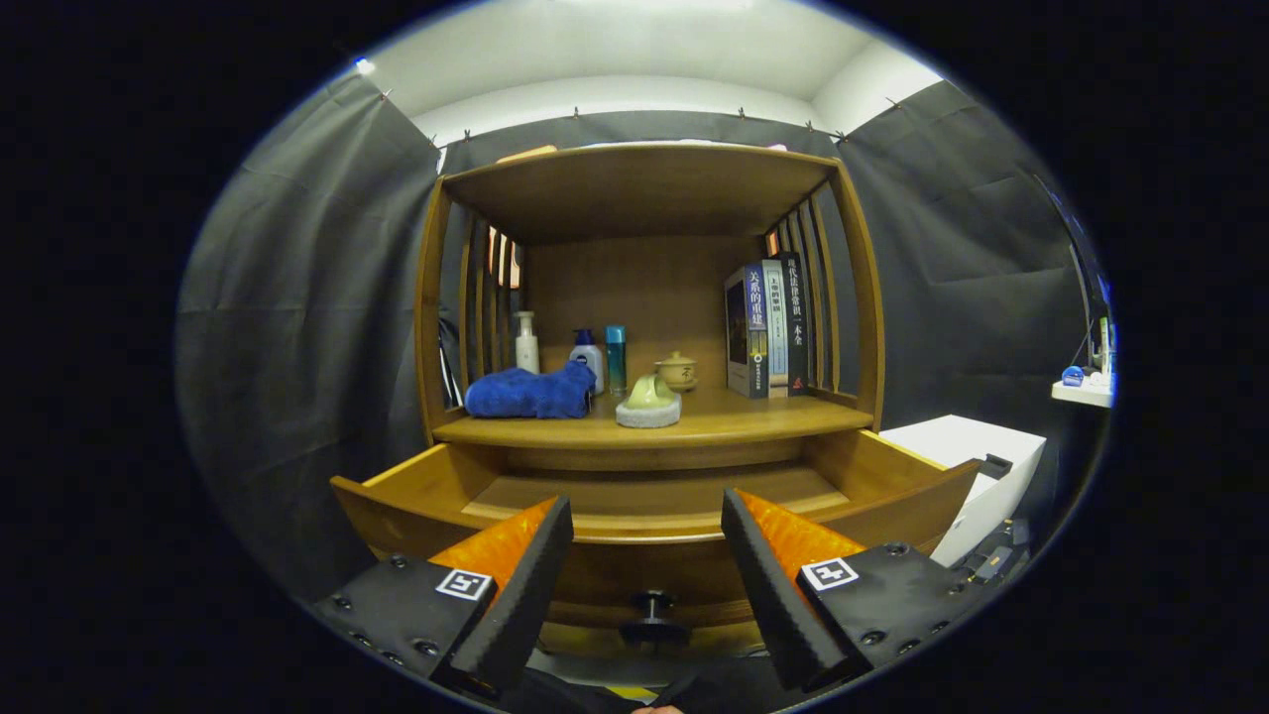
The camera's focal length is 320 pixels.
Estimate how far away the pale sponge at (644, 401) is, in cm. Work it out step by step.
Real size ≈ 7.2 cm
Edges: (623, 401), (681, 401)
Size in pixels = 681 - 623 = 58 px
Depth = focal length · real size / size in pixels = 320 · 7.2 / 58 = 39.7 cm
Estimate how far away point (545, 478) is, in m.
0.429
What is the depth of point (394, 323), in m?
0.790
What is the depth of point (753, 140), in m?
0.994
